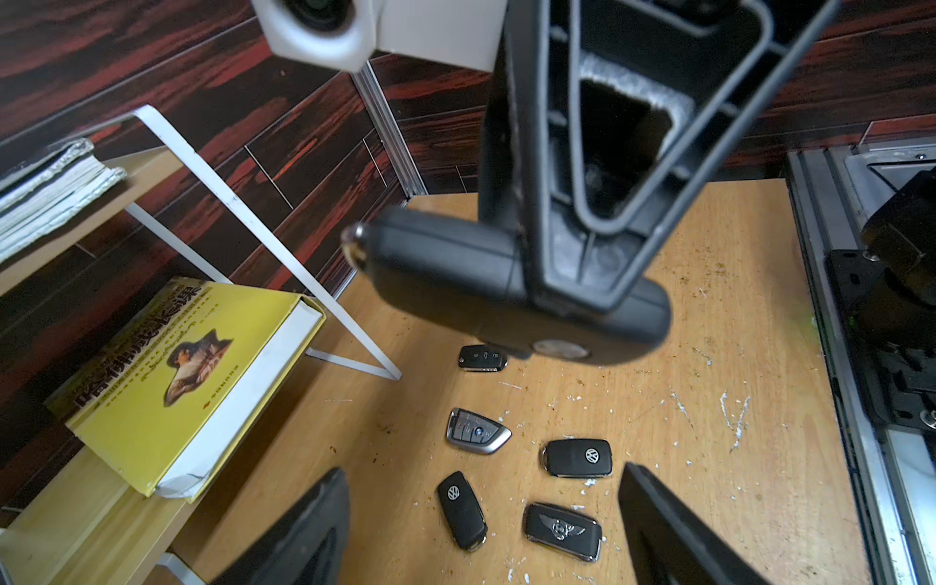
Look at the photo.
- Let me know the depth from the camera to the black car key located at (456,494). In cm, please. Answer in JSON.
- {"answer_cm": 33.7}
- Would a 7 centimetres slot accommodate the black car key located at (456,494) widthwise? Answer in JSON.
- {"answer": true}
